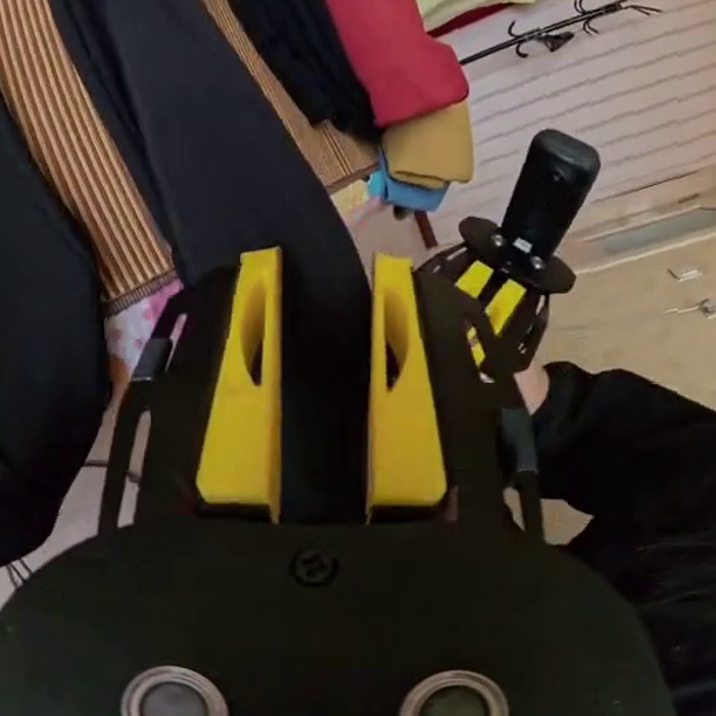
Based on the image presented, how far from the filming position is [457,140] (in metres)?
0.668

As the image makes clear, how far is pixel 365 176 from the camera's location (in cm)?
64.5

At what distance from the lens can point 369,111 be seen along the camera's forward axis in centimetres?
55.7

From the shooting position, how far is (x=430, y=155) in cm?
65.3

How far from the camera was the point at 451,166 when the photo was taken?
684 mm

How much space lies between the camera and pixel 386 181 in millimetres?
683
